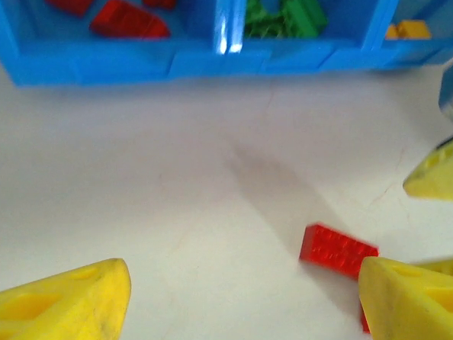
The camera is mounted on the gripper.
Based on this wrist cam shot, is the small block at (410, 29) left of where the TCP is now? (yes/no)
no
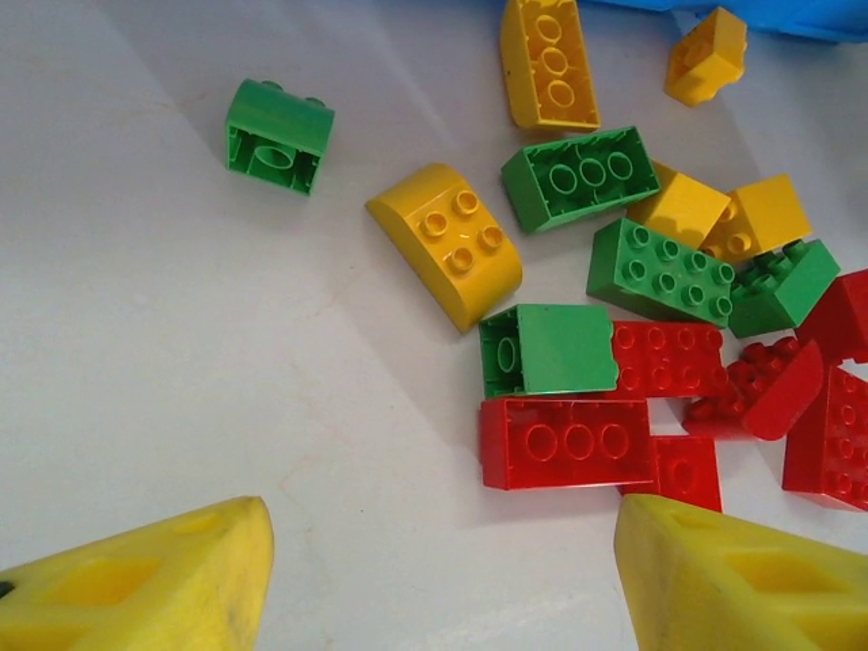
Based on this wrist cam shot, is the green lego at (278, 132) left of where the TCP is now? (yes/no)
yes
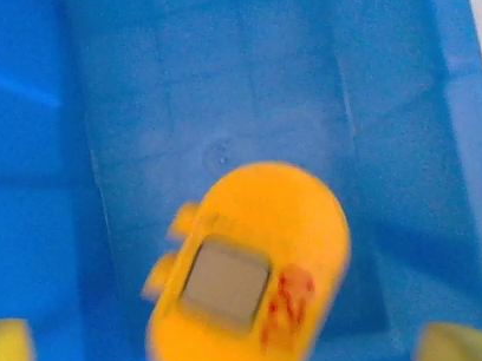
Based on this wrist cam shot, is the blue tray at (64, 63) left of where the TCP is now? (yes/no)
yes
